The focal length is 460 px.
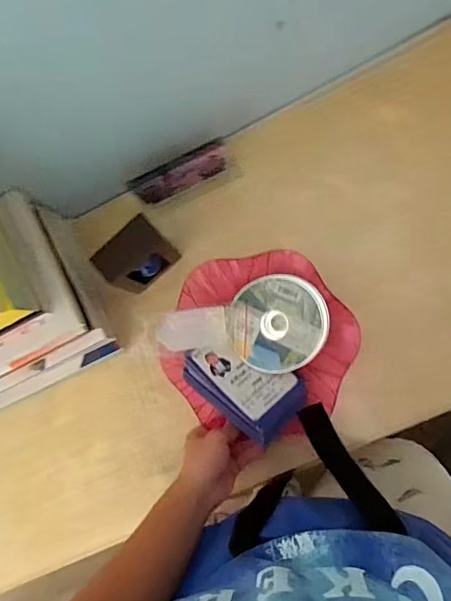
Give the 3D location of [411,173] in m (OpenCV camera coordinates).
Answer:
(0.228, -0.153, 0.596)

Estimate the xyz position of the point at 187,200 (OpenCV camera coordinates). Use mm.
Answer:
(-52, -130, 628)

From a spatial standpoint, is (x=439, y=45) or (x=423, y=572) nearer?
(x=423, y=572)

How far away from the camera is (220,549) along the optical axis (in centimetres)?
43.6

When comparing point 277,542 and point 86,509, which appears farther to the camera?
point 86,509

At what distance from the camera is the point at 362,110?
1.946 ft

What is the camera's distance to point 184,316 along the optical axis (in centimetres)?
57.8

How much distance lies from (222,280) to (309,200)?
0.509ft

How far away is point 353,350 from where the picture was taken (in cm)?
57.8

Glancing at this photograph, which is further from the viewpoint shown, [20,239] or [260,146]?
[260,146]

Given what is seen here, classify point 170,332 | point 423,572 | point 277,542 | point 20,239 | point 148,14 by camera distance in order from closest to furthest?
point 423,572
point 277,542
point 20,239
point 170,332
point 148,14

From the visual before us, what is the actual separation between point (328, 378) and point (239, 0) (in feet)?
1.993

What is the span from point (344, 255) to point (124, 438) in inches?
15.35

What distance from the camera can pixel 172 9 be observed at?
738 mm

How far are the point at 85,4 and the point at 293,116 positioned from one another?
0.356 m

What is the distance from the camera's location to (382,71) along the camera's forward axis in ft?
1.948

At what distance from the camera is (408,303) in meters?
0.607

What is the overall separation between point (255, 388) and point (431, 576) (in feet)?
0.938

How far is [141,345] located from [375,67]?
44.5 cm

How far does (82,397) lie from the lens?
633mm

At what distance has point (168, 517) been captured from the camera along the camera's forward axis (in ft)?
1.534

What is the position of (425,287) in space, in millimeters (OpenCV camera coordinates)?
(250, -14, 602)

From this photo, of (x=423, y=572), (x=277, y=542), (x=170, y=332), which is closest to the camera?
(x=423, y=572)
